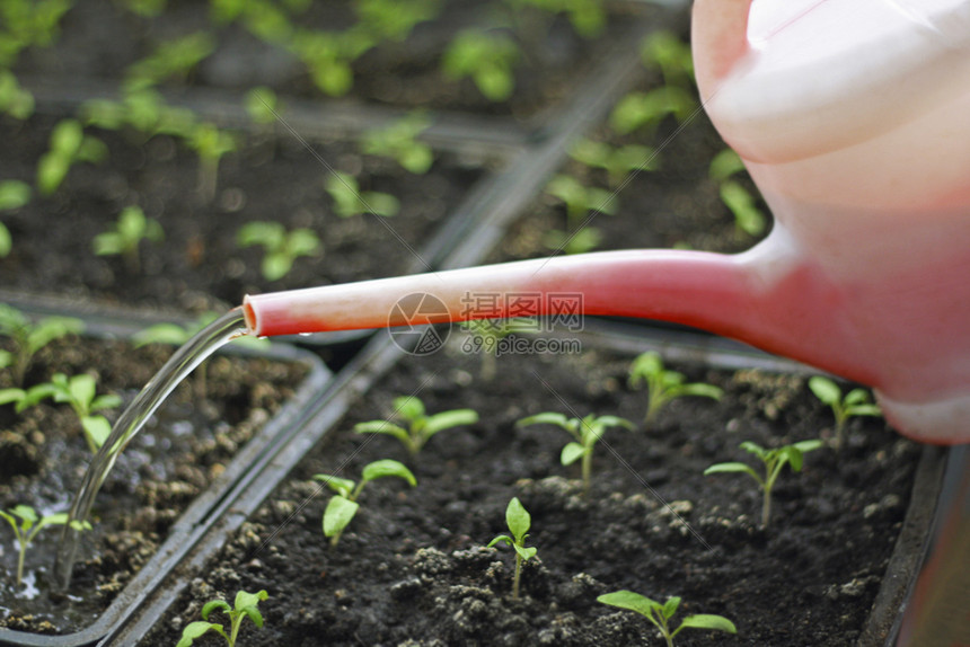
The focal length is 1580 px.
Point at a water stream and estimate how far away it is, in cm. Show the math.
Pixel: (135, 425)
Endpoints: (54, 578), (237, 308)
Span in the image = √((237 − 54)² + (578 − 308)²) = 326 px
Actual span ≈ 11.2 cm
Distance = focal length × actual span / span in the image = 1580 × 11.2 / 326 = 54.3 cm
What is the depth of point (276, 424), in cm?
63.5
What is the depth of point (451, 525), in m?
0.584
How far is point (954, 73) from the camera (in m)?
0.489
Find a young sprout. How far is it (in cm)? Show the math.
Pixel: (416, 423)
Endpoints: (354, 428), (477, 417)
Span in the image = √((477 − 354)² + (428 − 417)²) = 123 px
Actual span ≈ 4.8 cm
Distance = focal length × actual span / span in the image = 1580 × 4.8 / 123 = 61.7 cm
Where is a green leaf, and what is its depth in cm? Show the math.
Pixel: (631, 602)
Endpoints: (598, 596), (661, 608)
Span in the image = √((661 − 598)² + (608 − 596)²) = 64 px
Actual span ≈ 2.1 cm
Distance = focal length × actual span / span in the image = 1580 × 2.1 / 64 = 51.8 cm
